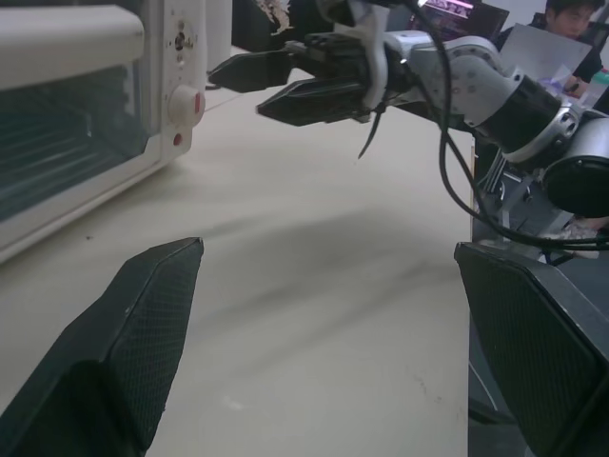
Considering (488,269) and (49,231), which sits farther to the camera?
(49,231)

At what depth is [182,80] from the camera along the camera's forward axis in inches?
13.08

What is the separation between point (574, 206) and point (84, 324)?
1.235 feet

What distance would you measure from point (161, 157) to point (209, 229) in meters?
0.09

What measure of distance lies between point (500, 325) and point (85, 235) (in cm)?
30.9

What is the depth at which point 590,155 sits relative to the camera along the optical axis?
0.975ft

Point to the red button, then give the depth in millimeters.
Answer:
[177, 139], 372 millimeters

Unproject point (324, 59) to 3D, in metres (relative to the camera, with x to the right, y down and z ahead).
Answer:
(0.015, -0.128, 0.279)

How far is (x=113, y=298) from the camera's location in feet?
0.22

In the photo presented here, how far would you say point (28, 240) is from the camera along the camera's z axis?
9.92 inches

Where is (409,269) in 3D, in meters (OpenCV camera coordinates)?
(0.103, 0.039, 0.369)

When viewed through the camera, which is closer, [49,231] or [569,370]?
[569,370]

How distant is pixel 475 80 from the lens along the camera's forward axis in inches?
12.16

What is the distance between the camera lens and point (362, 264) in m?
0.36

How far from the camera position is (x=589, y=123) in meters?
0.32

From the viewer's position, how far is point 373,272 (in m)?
0.35

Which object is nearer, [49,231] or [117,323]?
[117,323]

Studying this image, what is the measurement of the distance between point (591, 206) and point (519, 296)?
1.042 ft
